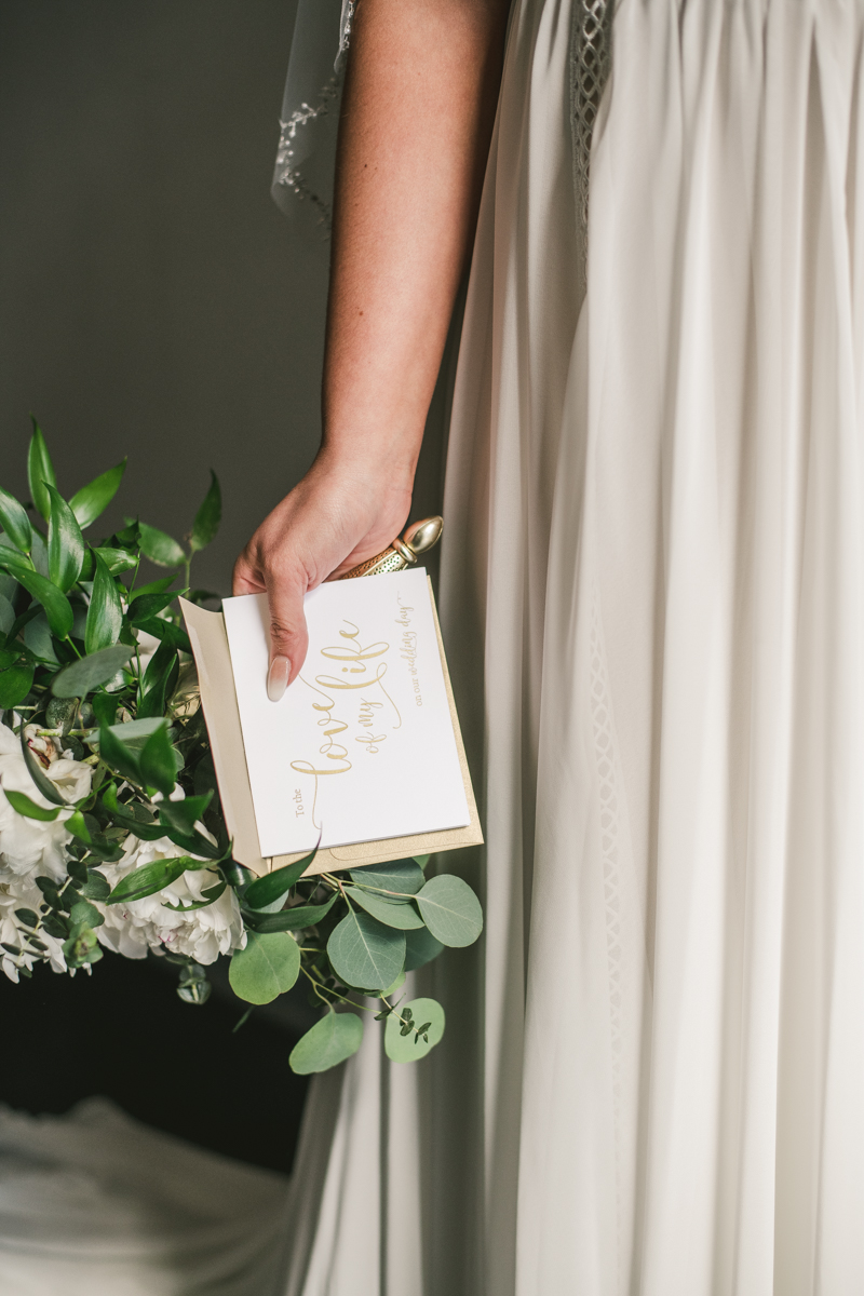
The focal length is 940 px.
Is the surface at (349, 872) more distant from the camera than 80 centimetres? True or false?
False.
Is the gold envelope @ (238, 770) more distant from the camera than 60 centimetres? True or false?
False.
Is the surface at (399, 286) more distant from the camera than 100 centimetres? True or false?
False.
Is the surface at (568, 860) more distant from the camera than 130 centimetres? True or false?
False.
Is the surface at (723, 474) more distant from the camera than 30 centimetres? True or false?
True.
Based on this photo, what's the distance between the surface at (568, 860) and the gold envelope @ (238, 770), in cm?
18.4 centimetres.
